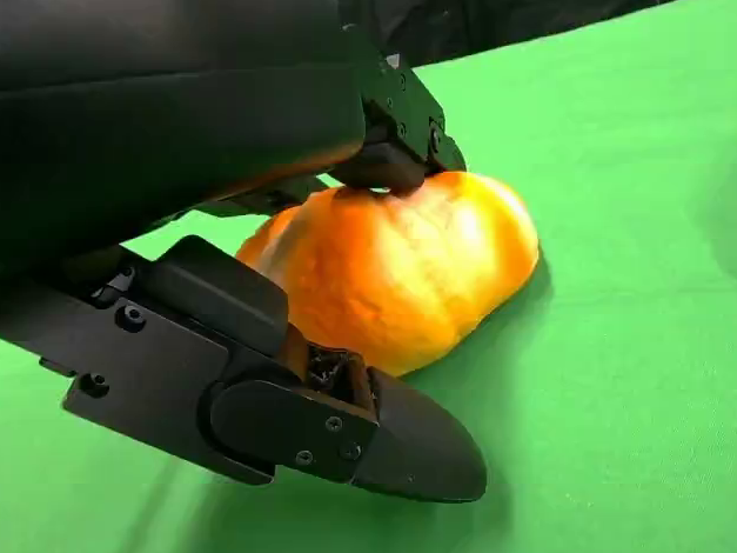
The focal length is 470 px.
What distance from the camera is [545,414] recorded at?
12.0 centimetres

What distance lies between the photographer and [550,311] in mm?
148

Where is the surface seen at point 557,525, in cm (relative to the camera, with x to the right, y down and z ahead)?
(4.1, 5.4, 9.9)

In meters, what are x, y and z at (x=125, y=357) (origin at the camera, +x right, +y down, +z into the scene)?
(-0.039, 0.013, 0.075)

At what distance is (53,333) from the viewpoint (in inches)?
2.82

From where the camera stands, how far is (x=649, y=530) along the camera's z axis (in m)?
0.09

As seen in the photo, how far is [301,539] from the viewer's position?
0.12 meters

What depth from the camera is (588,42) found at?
0.35m

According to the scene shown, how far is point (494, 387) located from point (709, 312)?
6.4cm

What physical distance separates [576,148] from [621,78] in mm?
93

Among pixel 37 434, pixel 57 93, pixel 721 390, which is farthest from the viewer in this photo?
pixel 37 434

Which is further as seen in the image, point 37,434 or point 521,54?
point 521,54

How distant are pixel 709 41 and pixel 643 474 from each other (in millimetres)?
298

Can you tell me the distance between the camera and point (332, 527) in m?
0.12

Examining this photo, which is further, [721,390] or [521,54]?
[521,54]

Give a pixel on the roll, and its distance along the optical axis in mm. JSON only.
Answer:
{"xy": [403, 270], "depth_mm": 129}

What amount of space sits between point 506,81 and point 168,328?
0.33m

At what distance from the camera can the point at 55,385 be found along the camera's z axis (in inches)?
8.43
